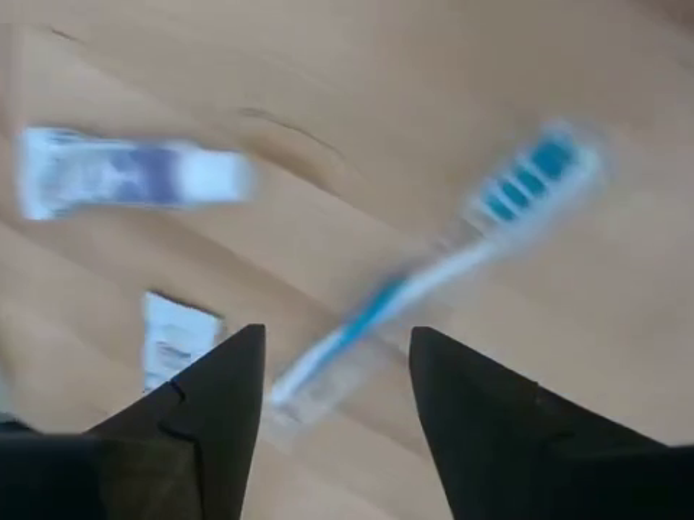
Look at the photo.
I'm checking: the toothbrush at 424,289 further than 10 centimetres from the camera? Yes
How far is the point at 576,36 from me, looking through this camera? That's 13 centimetres.
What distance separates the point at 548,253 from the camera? Around 16 centimetres.
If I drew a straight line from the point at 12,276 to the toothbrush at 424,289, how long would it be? Straight line: 20 centimetres.
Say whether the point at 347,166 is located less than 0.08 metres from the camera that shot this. No
